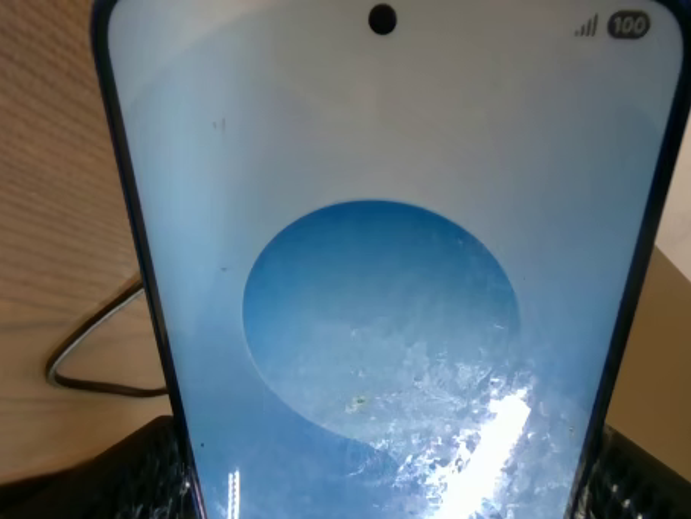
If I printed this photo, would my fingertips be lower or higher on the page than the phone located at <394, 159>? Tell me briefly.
The fingertips are lower in the photo.
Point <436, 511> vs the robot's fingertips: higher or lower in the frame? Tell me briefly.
In the frame, point <436, 511> appears lower than the robot's fingertips.
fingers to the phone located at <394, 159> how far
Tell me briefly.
The Euclidean distance from the gripper fingertips to the phone located at <394, 159> is 5.8 centimeters.
